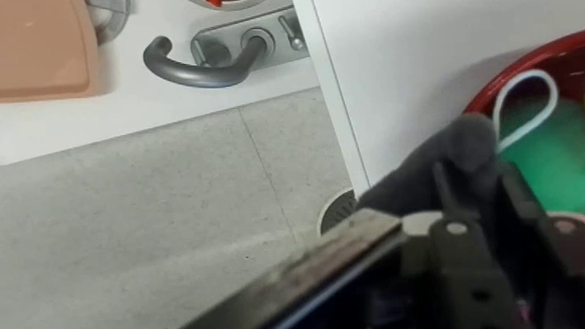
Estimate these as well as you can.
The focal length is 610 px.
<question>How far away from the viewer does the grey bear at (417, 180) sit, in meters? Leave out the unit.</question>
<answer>0.164</answer>
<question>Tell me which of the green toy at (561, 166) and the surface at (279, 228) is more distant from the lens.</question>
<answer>surface at (279, 228)</answer>
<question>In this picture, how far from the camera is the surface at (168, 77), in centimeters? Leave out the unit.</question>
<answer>54.8</answer>
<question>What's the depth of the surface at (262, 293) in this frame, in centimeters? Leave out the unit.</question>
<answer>10.8</answer>
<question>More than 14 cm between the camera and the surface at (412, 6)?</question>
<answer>yes</answer>
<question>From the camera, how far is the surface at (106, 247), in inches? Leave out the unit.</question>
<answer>54.6</answer>
